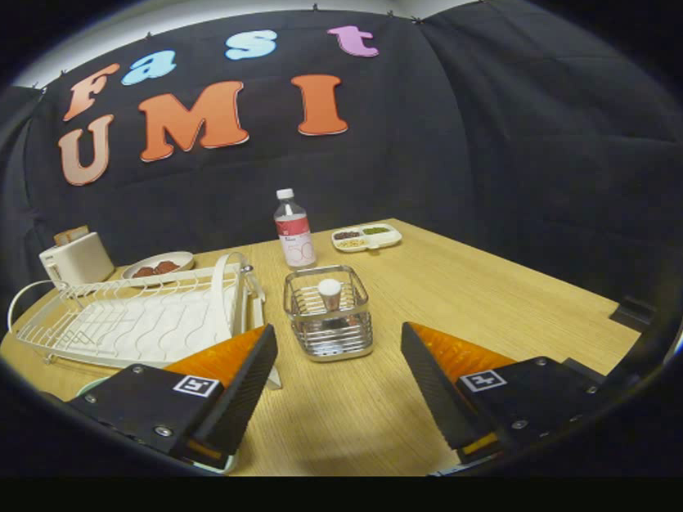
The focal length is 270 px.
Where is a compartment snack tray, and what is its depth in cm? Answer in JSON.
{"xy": [366, 237], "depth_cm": 60.8}
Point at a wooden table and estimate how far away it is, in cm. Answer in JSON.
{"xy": [492, 316], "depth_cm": 27.2}
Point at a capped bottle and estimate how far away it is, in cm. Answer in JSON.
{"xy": [294, 231], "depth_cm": 47.5}
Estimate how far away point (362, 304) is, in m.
0.229
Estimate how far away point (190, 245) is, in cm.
72.4
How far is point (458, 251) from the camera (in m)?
0.512
